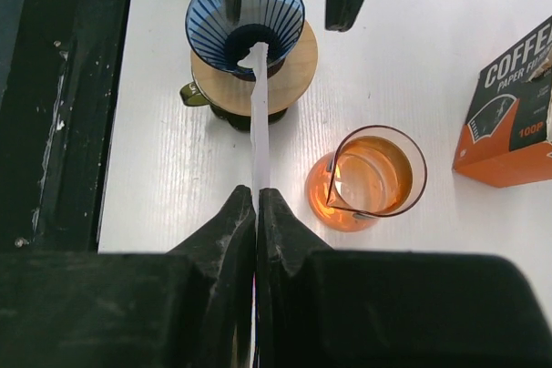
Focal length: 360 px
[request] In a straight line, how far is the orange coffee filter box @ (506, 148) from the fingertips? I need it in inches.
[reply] roughly 10.8 inches
